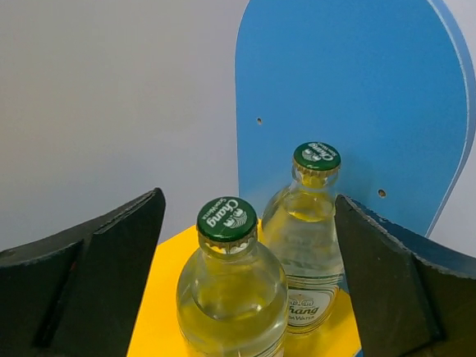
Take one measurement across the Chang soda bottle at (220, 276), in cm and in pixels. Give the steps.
Actual size: about 5.8 cm
Edge pixels: (180, 276), (285, 276)
Size in pixels = 285 - 180 = 105 px
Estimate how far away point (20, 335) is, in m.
0.066
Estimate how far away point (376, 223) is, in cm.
10.5
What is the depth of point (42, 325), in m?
0.070
